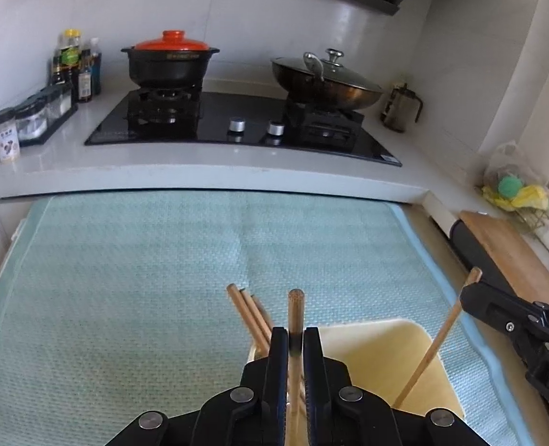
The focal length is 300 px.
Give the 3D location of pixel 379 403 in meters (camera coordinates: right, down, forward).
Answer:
(0.028, 0.048, 0.066)

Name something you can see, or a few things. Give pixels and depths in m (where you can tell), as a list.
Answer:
- pale green mat [128,289]: 0.345 m
- utensil holder [396,351]: 0.236 m
- wooden chopstick [296,313]

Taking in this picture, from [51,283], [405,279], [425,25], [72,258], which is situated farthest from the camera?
[425,25]

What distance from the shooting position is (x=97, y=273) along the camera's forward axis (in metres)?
0.35

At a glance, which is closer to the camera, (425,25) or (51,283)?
(51,283)

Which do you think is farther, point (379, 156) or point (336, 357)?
point (379, 156)

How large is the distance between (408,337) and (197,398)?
21.9 centimetres

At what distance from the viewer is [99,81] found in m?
0.79

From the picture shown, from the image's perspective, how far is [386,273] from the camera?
1.526 feet

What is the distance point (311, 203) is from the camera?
57.5 cm

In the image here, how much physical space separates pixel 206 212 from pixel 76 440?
39.3cm

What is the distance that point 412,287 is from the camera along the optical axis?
0.45 metres

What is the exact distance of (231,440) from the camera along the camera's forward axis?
5.6cm

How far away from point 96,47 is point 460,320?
1.19m

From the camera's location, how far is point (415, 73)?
95.8 cm

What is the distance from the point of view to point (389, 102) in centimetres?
101.4

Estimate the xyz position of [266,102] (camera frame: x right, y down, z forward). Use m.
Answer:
(-0.028, -0.386, 0.893)

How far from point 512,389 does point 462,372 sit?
0.418ft
